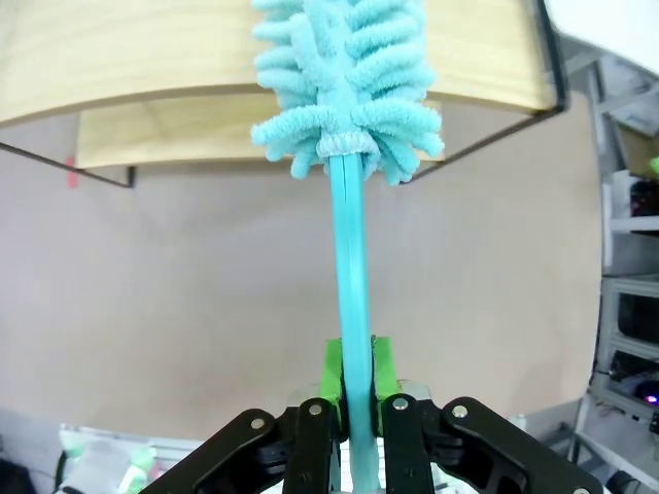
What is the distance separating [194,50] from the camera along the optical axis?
169 mm

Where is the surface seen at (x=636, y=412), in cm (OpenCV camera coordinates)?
(140.3, 73.4, 119.4)

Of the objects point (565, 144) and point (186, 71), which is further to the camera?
point (565, 144)

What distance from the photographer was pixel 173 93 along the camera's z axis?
6.85 inches

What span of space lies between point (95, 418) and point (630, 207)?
2.203m

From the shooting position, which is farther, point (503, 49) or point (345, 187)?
point (503, 49)

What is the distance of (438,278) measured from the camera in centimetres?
54.8

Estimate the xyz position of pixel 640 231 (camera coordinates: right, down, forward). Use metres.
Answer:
(1.619, -0.118, 1.487)

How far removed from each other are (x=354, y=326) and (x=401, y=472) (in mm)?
52

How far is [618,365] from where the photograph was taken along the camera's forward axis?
4.677 ft

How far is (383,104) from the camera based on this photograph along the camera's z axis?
106 mm

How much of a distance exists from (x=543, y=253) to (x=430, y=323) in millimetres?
235

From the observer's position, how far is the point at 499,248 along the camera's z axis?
558 millimetres

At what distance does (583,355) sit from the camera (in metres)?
0.593

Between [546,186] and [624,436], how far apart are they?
2.272 metres

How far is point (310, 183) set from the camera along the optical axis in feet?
1.707

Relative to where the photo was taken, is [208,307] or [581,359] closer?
[208,307]
